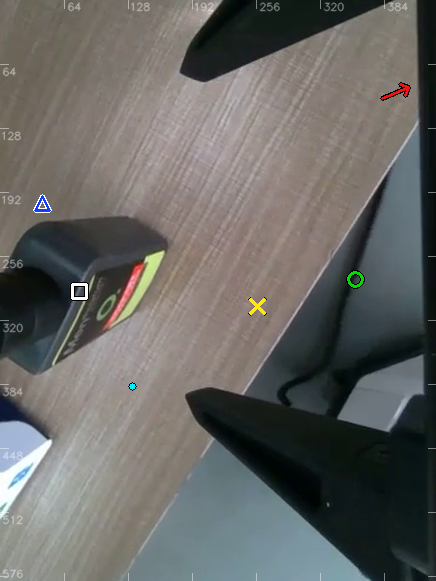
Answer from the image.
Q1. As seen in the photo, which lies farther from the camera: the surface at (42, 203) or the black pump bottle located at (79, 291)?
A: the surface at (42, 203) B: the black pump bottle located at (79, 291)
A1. A

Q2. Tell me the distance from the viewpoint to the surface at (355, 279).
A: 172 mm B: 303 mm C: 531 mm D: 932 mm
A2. D

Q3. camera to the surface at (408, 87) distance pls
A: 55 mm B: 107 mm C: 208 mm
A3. C

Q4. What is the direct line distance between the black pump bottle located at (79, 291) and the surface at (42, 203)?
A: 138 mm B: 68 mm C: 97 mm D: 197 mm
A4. A

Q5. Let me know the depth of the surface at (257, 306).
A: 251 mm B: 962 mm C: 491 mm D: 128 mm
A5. A

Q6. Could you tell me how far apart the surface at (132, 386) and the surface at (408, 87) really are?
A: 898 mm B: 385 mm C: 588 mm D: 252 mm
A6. D

